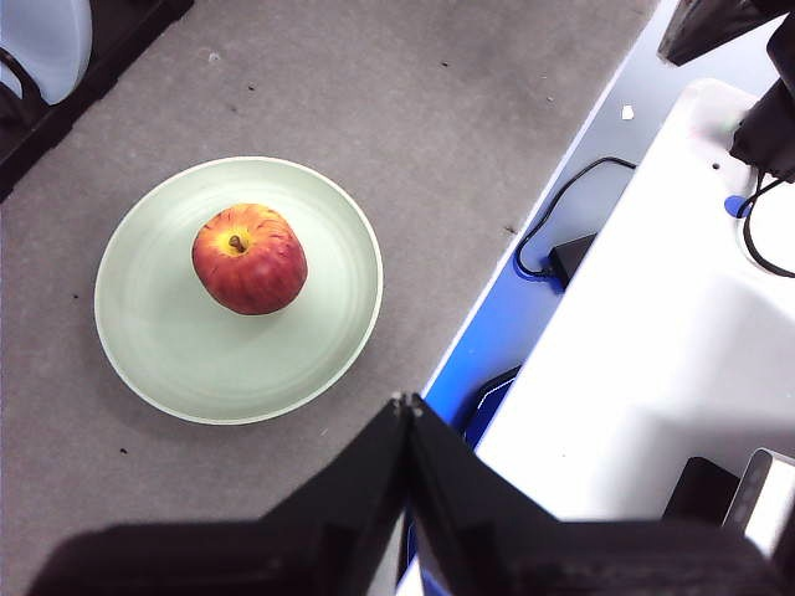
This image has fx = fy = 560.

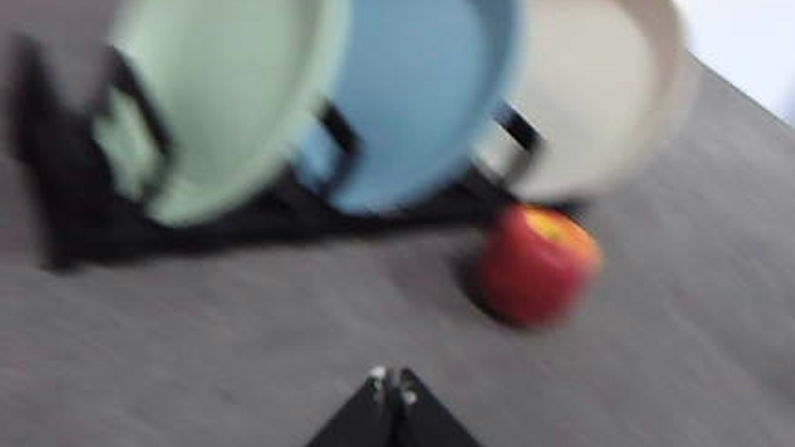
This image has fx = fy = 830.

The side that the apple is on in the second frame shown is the right.
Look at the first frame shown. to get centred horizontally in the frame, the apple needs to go right.
